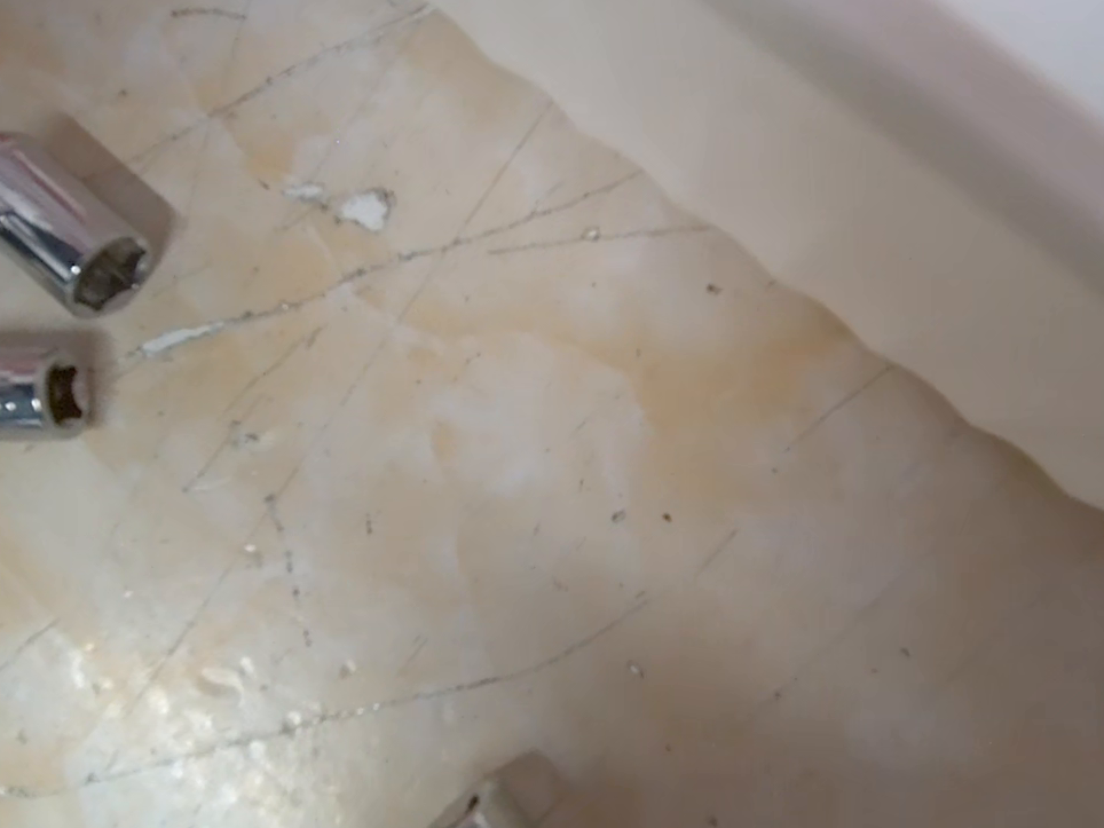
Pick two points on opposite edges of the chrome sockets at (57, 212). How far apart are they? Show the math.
Actual size ≈ 1.3 cm
Opposite edges: (15, 260), (86, 182)
Size in pixels = √((86 − 15)² + (260 − 182)²) = 105 px
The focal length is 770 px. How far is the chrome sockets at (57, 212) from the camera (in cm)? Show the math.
Depth = focal length × actual size / size in pixels = 770 × 1.3 / 105 = 9.5 cm
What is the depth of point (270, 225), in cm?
11.3
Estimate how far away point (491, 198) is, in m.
0.113
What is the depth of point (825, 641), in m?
0.112
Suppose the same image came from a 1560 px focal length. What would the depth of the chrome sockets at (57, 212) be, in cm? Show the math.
Depth = focal length × actual size / size in pixels = 1560 × 1.3 / 105 = 19.3 cm
